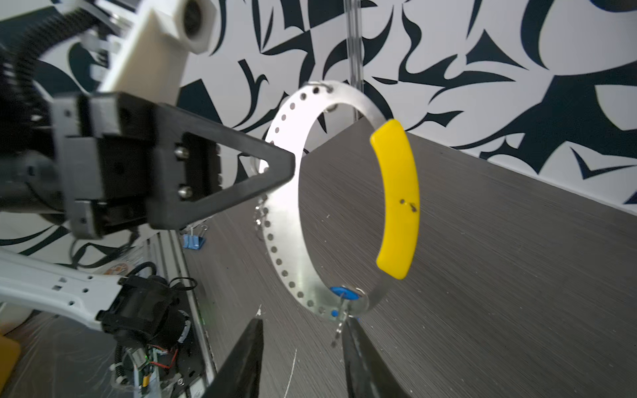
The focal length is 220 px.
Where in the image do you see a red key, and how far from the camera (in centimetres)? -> I can't tell, because I don't see any red key.
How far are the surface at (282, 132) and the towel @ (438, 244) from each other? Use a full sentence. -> I can't spot any towel.
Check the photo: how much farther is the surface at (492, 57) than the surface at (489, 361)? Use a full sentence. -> Along the optical axis, the surface at (492, 57) is offset behind the surface at (489, 361) by 16.1cm.
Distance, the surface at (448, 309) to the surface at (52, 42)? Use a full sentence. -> The surface at (448, 309) and the surface at (52, 42) are 49.4cm apart.
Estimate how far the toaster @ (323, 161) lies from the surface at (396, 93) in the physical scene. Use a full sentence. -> This photo doesn't show any toaster.
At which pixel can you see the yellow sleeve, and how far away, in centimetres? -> (396, 200), 12.3cm
